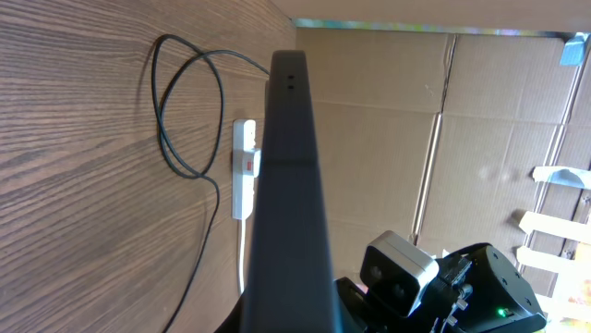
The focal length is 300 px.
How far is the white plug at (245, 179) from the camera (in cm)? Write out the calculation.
True size ~ 20.7 cm
Edges: (245, 218), (246, 119)
Size in the image = sqrt((246 - 245)**2 + (218 - 119)**2) = 99 px
Distance = focal length * true size / size in the image = 300 * 20.7 / 99 = 62.7 cm
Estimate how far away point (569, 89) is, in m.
0.762
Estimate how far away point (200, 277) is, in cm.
52.9
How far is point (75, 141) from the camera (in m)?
0.271
